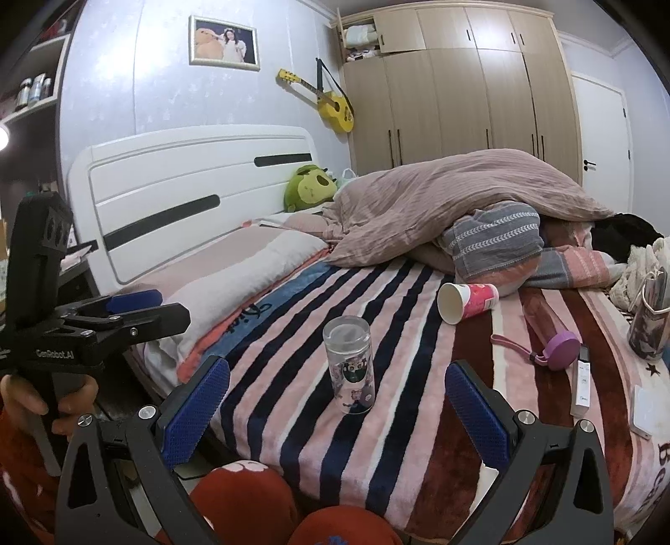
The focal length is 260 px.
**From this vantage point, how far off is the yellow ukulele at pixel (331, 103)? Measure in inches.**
Roughly 67.5 inches

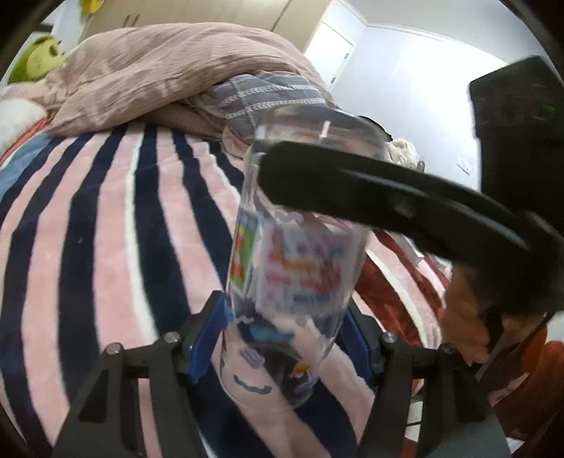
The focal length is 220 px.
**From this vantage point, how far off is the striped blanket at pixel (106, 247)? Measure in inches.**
Roughly 5.3 inches

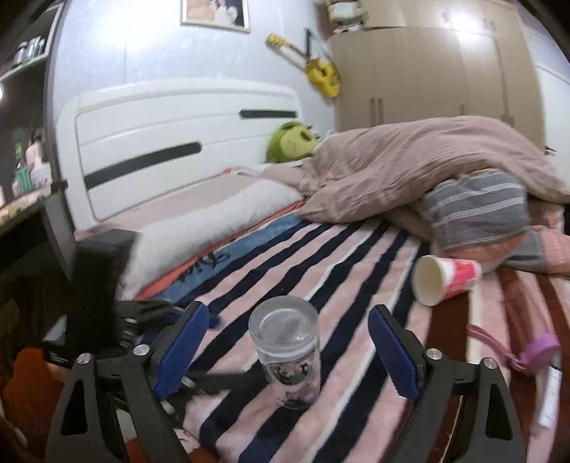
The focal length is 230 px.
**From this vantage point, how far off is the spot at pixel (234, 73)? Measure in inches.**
Roughly 43.1 inches

